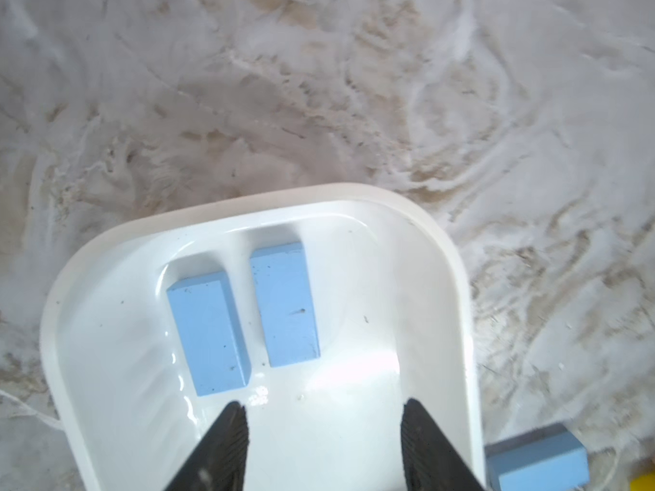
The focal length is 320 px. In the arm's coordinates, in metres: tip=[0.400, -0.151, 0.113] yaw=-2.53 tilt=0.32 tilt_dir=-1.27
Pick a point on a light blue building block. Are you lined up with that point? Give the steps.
Light blue building block: at (544, 467)
Going straight down, the gripper lands at: (311, 305)
Error right in the picture ≈ 0.151 m
Error up in the picture ≈ -0.113 m
Picture right, in the arm's axes = (cos(yaw), sin(yaw)) = (cos(-2.53), sin(-2.53)) = (-0.819, -0.574)
Picture up, in the arm's axes = (-sin(yaw), cos(yaw)) = (0.574, -0.819)
Move = error right × picture right + error up × picture up = 0.151 × (-0.819, -0.574) + (-0.113) × (0.574, -0.819) = (-0.189, 0.006) m
Goal = tip + move = (0.400, -0.151) + (-0.189, 0.006) = (0.211, -0.145) m
Length of the move = √((-0.189)² + 0.006²) = 0.189 m
Lined up (within 0.02 m)? 0.189 ≥ 0.02, so no
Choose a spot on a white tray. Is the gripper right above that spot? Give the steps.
White tray: at (387, 275)
Going straight down, the gripper lands at: (311, 305)
Error right in the picture ≈ 0.045 m
Error up in the picture ≈ 0.010 m
Picture right, in the arm's axes = (cos(yaw), sin(yaw)) = (cos(-2.53), sin(-2.53)) = (-0.819, -0.574)
Picture up, in the arm's axes = (-sin(yaw), cos(yaw)) = (0.574, -0.819)
Move = error right × picture right + error up × picture up = 0.045 × (-0.819, -0.574) + 0.010 × (0.574, -0.819) = (-0.031, -0.034) m
Goal = tip + move = (0.400, -0.151) + (-0.031, -0.034) = (0.369, -0.185) m
Length of the move = √((-0.031)² + (-0.034)²) = 0.046 m
Lined up (within 0.02 m)? 0.046 ≥ 0.02, so no
